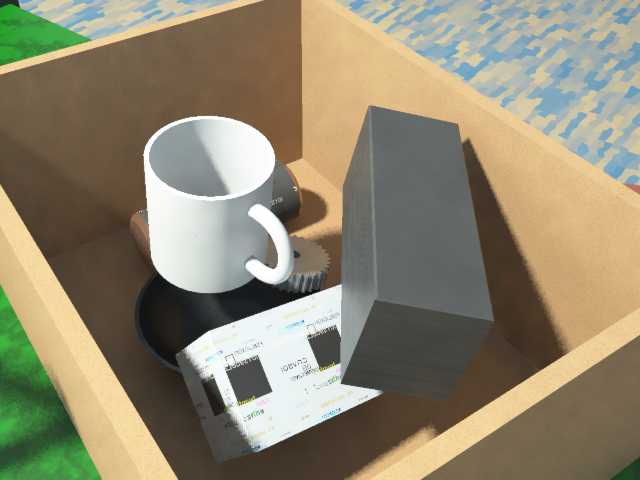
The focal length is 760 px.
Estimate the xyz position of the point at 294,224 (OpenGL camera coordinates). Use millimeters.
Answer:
(-22, 13, -653)

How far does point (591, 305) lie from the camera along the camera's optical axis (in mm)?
470

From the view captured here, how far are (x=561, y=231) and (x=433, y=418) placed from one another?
0.150m

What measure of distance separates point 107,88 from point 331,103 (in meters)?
0.184

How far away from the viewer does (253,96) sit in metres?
0.647

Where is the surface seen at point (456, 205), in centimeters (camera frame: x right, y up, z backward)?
(7.7, 1.9, -42.8)

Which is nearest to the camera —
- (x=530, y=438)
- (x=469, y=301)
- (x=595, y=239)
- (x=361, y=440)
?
(x=530, y=438)

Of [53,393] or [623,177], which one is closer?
[53,393]

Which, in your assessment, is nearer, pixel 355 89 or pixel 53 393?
pixel 53 393

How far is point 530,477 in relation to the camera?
375mm

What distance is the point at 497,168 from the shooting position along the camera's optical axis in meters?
0.495

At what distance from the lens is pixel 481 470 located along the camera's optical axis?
0.326 meters

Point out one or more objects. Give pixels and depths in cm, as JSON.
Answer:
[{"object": "block", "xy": [410, 259], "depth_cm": 38.7}]

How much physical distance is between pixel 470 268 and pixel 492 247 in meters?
0.146

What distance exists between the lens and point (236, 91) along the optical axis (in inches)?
24.93

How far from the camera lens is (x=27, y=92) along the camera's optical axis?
52.8 centimetres

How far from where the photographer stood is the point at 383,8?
238.1 cm

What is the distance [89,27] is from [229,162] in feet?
6.376
